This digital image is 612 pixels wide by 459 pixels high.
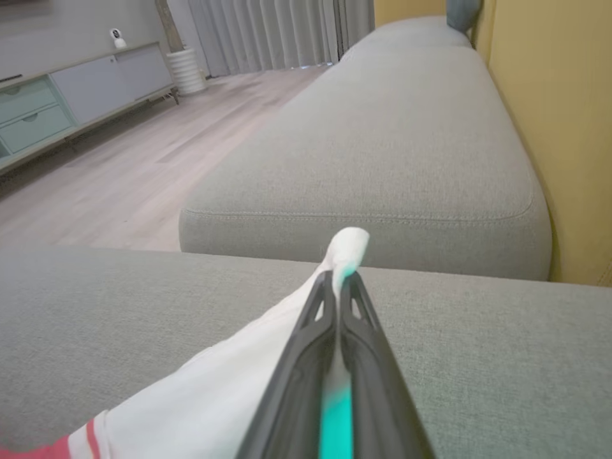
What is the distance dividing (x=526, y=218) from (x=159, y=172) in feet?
5.461

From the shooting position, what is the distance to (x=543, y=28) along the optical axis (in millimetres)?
497

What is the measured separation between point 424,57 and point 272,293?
1.060 m

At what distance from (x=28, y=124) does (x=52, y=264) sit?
6.803ft

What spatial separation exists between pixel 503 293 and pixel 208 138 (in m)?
2.006

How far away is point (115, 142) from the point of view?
230.6 centimetres

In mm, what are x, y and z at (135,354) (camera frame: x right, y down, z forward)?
(-125, 92, 234)

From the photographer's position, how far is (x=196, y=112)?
2586 millimetres

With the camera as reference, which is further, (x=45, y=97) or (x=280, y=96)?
(x=280, y=96)

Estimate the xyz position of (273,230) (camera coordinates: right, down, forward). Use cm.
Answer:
(-4.6, 0.2, 45.4)

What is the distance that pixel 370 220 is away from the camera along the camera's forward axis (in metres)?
0.402

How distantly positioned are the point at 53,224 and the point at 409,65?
152.6 cm

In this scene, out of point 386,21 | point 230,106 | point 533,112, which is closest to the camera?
point 533,112

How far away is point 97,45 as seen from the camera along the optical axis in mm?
2663

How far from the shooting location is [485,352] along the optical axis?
178 millimetres

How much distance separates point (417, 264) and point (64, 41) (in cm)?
311.3

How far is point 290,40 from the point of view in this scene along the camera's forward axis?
3397 millimetres

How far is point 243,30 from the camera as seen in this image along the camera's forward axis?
3.509 metres

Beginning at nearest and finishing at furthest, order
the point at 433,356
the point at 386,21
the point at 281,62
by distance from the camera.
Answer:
the point at 433,356, the point at 386,21, the point at 281,62

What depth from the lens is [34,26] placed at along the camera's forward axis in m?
2.256

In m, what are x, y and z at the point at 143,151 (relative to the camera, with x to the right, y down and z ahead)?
(-0.967, -0.463, 2.007)

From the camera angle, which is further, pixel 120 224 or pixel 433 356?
pixel 120 224

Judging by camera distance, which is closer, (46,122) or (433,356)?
(433,356)
